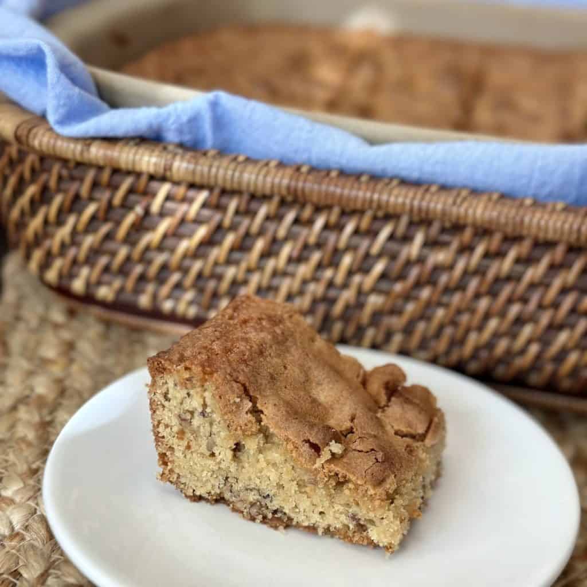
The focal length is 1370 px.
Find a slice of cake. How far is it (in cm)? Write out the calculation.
Pixel: (294, 426)
Endpoints: (148, 365), (430, 487)
Size in pixels = √((430 − 148)² + (487 − 365)²) = 307 px
Physical size ≈ 7.8 cm
Depth = focal length × physical size ÷ size in pixels = 1370 × 7.8 ÷ 307 = 34.8 cm
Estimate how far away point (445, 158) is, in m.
0.395
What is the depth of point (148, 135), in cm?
40.8
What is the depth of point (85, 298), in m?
0.448
